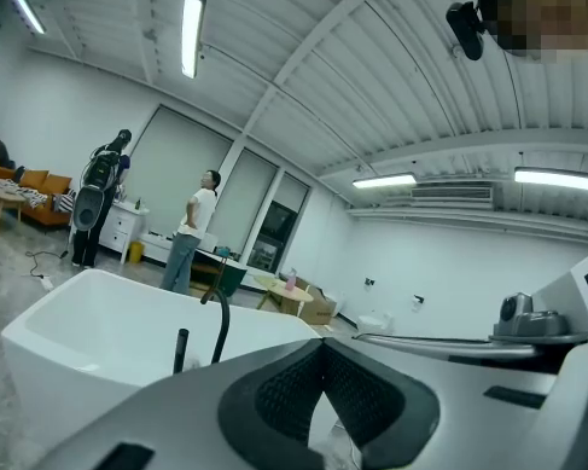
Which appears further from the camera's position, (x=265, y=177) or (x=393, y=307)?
(x=265, y=177)

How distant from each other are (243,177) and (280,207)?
3.110 ft

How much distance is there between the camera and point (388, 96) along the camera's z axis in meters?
1.467

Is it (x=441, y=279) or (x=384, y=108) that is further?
(x=441, y=279)

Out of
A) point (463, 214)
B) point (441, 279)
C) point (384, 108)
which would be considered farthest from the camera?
point (441, 279)

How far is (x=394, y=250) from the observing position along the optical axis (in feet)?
10.624

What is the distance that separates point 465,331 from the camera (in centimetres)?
172.5

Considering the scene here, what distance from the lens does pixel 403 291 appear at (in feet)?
9.138

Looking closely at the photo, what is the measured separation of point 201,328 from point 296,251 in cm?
289.0

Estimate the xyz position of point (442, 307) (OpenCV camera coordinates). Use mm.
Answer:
(2304, 1103, 2148)

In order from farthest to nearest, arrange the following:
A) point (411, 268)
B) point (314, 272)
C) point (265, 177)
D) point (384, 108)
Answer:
1. point (314, 272)
2. point (265, 177)
3. point (411, 268)
4. point (384, 108)

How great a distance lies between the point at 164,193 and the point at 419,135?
3751 millimetres

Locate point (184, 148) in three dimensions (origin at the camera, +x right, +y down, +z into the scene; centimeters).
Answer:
(-186.7, -148.3, 278.8)

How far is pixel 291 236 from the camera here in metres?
3.840

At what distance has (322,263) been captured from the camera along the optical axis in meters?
4.133

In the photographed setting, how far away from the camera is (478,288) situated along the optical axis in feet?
5.884

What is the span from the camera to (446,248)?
2.418 meters

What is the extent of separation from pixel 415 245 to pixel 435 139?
194.4 centimetres

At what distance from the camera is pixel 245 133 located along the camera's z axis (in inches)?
118.66

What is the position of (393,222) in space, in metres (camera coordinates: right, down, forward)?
(2.050, -0.286, 3.466)

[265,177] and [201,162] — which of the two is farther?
[265,177]

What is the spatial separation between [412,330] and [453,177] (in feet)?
8.144

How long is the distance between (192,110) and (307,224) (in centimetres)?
302.9
